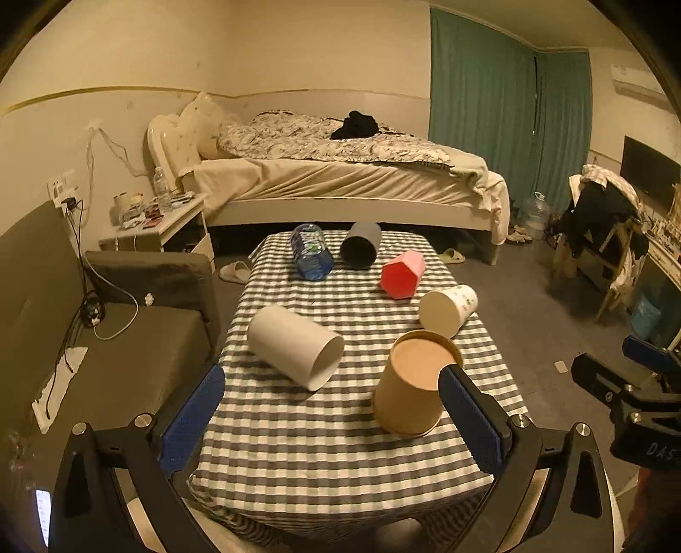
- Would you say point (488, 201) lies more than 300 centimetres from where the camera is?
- No
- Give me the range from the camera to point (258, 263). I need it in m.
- 0.523 metres
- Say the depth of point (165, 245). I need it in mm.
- 1028 millimetres
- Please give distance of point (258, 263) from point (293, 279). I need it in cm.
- 10.3 centimetres
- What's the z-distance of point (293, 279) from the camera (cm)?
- 47.2 centimetres
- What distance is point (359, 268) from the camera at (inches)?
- 19.8 inches
